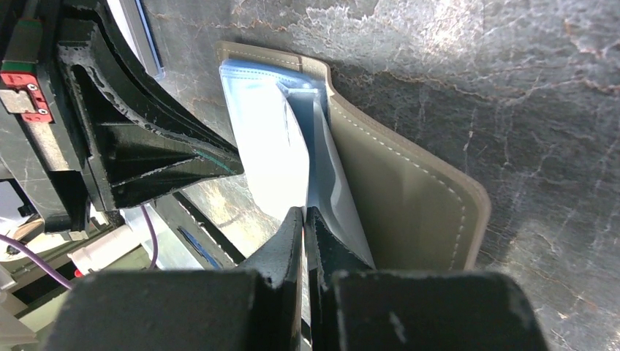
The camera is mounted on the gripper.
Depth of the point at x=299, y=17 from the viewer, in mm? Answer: 125 millimetres
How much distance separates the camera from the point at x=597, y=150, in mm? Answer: 78 millimetres
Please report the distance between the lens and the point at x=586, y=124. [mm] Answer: 77 millimetres
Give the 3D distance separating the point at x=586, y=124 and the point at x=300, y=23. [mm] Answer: 99 millimetres
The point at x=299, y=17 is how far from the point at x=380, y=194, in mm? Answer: 78 millimetres
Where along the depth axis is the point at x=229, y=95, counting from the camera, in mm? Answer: 162 millimetres
